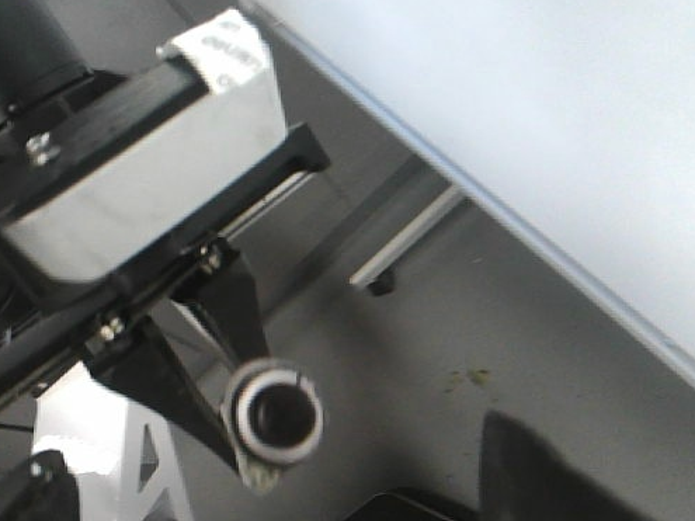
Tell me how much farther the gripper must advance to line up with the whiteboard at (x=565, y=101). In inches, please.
13.1 in
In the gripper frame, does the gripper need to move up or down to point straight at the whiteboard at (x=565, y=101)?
Up
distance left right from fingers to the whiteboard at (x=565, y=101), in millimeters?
Right 170 mm
